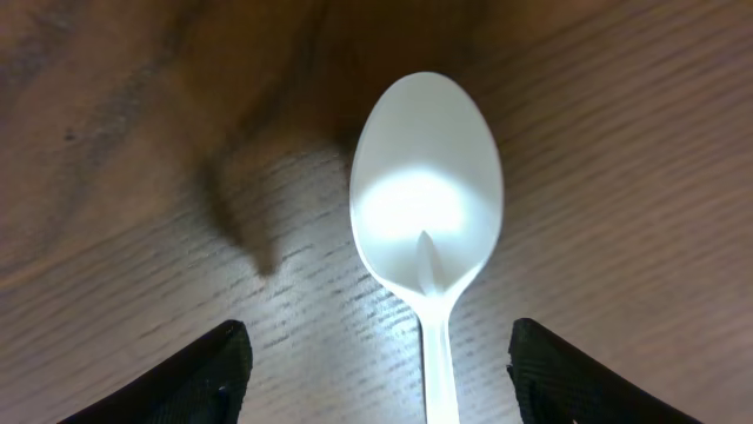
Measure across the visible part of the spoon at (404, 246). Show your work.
True size ≈ 3.5 cm
Edge pixels: (356, 244), (492, 250)
Size in the image = √((492 - 356)² + (250 - 244)²) = 136 px
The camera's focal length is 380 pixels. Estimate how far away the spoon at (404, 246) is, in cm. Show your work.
Depth = focal length × true size / size in the image = 380 × 3.5 / 136 = 9.8 cm
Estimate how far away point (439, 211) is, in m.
0.09
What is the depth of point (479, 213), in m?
0.09
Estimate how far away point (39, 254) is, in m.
0.10
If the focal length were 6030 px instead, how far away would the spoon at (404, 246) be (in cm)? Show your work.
Depth = focal length × true size / size in the image = 6030 × 3.5 / 136 = 155.2 cm
